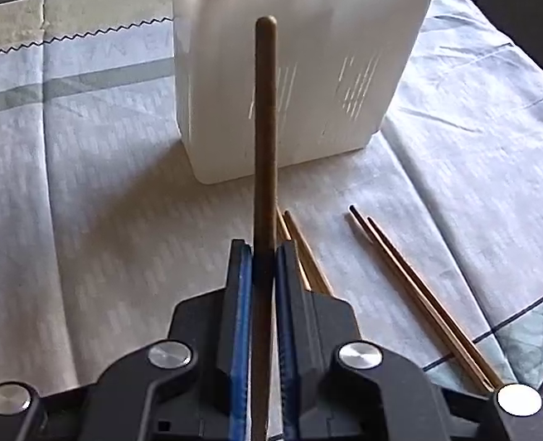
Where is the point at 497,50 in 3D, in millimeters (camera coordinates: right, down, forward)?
(227, -161, 452)

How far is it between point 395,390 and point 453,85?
0.40 m

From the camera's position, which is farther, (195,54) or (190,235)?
(190,235)

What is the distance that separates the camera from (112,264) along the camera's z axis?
29.1 centimetres

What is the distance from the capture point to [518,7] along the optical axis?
2.783 feet

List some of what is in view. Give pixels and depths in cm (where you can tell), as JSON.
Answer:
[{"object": "tablecloth", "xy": [0, 186], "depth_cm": 30.7}, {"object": "pale chopstick", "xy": [265, 120]}]

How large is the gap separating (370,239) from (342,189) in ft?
0.14

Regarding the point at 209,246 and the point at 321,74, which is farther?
the point at 209,246

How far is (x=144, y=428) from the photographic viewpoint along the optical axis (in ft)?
0.22

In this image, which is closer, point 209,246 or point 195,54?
point 195,54

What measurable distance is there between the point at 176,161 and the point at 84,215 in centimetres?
7.3

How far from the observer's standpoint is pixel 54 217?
11.85 inches

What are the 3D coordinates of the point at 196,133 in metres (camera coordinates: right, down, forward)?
(-0.042, -0.049, 0.285)

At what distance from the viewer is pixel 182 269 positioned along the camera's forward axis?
11.64 inches

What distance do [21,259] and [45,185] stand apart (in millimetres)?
57

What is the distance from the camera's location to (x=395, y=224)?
0.33m

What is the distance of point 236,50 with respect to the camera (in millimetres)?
235

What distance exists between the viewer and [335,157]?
35.7 centimetres
